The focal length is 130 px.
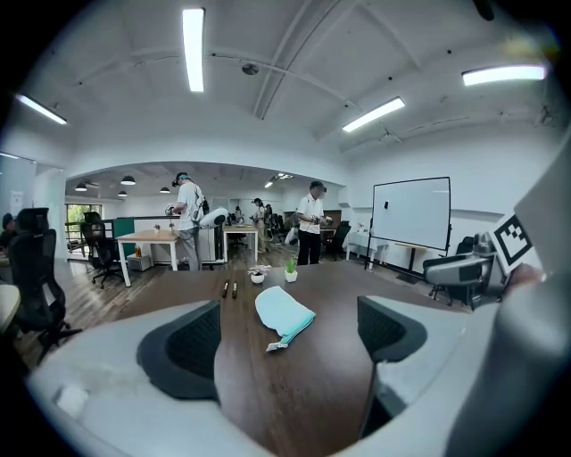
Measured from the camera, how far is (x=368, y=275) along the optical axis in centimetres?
71.5

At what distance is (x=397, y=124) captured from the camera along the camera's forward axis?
1804 millimetres

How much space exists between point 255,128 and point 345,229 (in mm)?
3313

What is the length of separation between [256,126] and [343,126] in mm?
1841

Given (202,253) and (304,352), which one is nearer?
(304,352)

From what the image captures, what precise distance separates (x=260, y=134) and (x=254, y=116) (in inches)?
18.77

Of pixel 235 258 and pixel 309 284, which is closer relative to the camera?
pixel 309 284

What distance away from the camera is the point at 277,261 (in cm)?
302.6

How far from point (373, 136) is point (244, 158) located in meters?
2.903

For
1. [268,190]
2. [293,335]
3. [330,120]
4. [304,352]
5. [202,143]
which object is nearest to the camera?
[304,352]

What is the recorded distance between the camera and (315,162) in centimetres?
312.8

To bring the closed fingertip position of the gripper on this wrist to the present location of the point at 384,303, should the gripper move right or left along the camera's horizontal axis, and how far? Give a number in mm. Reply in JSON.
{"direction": "right", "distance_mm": 47}

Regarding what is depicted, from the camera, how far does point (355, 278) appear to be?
0.675 m

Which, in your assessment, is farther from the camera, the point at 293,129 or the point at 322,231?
the point at 322,231

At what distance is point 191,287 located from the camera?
0.485 metres

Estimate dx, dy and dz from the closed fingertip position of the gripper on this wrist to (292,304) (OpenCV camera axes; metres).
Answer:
(0.000, 0.193, 0.311)

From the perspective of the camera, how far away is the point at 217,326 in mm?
69

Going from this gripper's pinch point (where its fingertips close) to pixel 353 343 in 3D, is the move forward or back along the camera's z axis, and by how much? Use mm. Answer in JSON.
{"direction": "forward", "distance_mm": 166}

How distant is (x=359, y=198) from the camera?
3.265 metres

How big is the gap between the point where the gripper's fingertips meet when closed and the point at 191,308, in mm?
82

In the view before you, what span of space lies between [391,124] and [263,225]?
3786 mm

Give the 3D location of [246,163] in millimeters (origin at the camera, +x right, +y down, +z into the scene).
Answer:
(-894, -1411, 2537)

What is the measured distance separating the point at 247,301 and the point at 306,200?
1781mm

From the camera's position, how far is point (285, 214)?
5.933 m

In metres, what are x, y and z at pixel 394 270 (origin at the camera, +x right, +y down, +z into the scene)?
(2.303, 0.860, 2.456)

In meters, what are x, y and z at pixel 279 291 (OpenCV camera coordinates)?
(-0.036, 0.210, 0.448)

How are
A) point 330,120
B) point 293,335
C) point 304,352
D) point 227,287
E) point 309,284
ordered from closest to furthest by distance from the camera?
1. point 304,352
2. point 293,335
3. point 227,287
4. point 309,284
5. point 330,120
